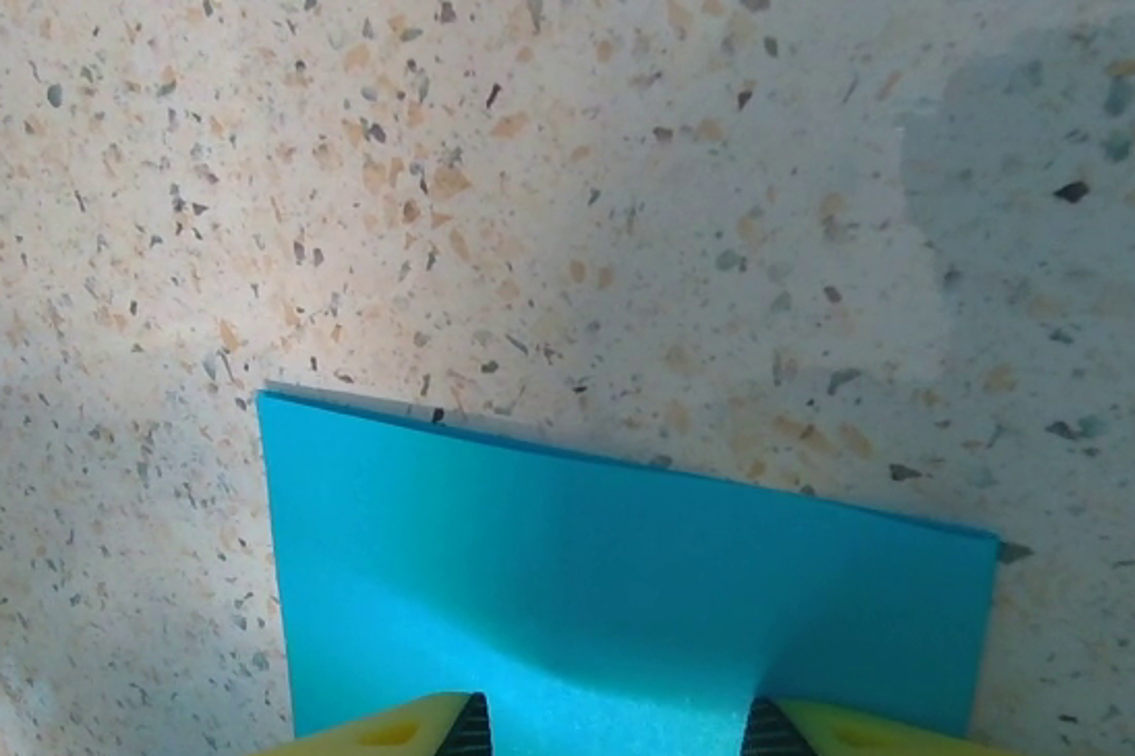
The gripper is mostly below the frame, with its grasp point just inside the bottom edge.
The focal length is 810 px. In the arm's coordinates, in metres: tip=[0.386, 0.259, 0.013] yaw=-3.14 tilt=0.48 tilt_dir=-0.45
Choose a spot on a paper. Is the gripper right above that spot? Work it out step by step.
Paper: at (630, 566)
Spot straight below the gripper: (645, 706)
Gap right in the picture ≈ -0.002 m
Gap up in the picture ≈ 0.018 m
Picture right, in the arm's axes = (cos(yaw), sin(yaw)) = (cos(-3.14), sin(-3.14)) = (-1.000, -0.002)
Picture up, in the arm's axes = (-sin(yaw), cos(yaw)) = (0.002, -1.000)
Move = gap right × picture right + gap up × picture up = -0.002 × (-1.000, -0.002) + 0.018 × (0.002, -1.000) = (0.002, -0.018) m
Target = tip + move = (0.386, 0.259) + (0.002, -0.018) = (0.388, 0.241) m
Distance to move = √(0.002² + (-0.018)²) = 0.018 m
Lined up (within 0.02 m)? 0.018 < 0.02, so yes
